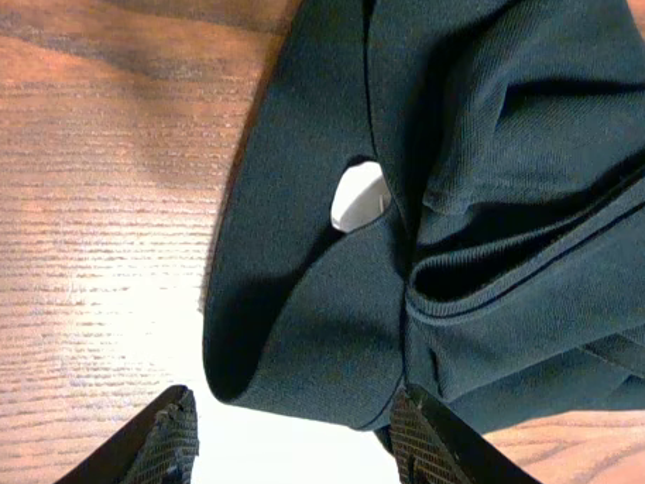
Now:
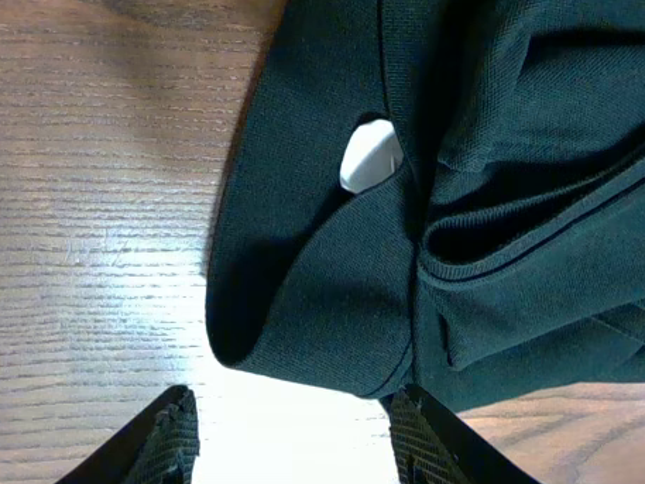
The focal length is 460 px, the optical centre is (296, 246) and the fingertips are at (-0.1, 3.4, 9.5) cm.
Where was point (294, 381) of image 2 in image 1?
[289, 415]
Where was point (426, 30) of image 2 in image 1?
[410, 80]
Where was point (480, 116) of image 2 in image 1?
[461, 162]
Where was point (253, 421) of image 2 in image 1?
[250, 455]
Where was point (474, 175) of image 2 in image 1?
[458, 217]
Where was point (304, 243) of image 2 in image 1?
[297, 280]
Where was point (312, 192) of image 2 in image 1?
[305, 232]
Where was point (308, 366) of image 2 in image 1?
[302, 400]
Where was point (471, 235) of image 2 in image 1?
[456, 273]
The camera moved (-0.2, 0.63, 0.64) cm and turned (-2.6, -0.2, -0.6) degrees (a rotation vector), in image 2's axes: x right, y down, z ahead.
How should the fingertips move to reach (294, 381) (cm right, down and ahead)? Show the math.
Same point in image 1: (289, 415)
Lens distortion: small
Corrected for the turn = (289, 415) rotated by (2.6, 0.2, 0.6) degrees = (289, 392)
Parallax in y = 392 - 381 = 11 px
Pixels from centre = 392 - 246 = 146 px
Depth = (focal length × move down - pixels from centre × move ahead) / parallax = (460 × 0.63 - 146 × 0.64) / 11 = (289.8 - 93.44) / 11 = 196.36 / 11 = 17.9 cm
Right of the camera = (x - centre x) × depth / focal length = (294 - 296) × 17.9 / 460 = -0.1 cm
Down from the camera = (y - centre y) × depth / focal length = (381 - 246) × 17.9 / 460 = 5.3 cm
Offset = (right, down, depth) - fingertips = (-0.1, 5.3, 17.9) - (-0.1, 3.4, 9.5) = (0.0, 1.9, 8.4) cm
Between the fingers? no
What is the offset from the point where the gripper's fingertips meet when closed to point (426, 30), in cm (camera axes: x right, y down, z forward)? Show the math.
Same point in image 1: (410, 80)
Lens distortion: small
Corrected for the turn = (410, 80) rotated by (2.6, 0.2, 0.6) degrees = (416, 57)
Parallax in y = 57 - 30 = 27 px
Pixels from centre = 57 - 246 = -189 px
Depth = (focal length × move down - pixels from centre × move ahead) / parallax = (460 × 0.63 - (-189) × 0.64) / 27 = (289.8 - (-120.96)) / 27 = 410.76 / 27 = 15.2 cm
Right of the camera = (x - centre x) × depth / focal length = (426 - 296) × 15.2 / 460 = 4.3 cm
Down from the camera = (y - centre y) × depth / focal length = (30 - 246) × 15.2 / 460 = -7.1 cm
Offset = (right, down, depth) - fingertips = (4.3, -7.1, 15.2) - (-0.1, 3.4, 9.5) = (4.4, -10.5, 5.7) cm
Between the fingers? no
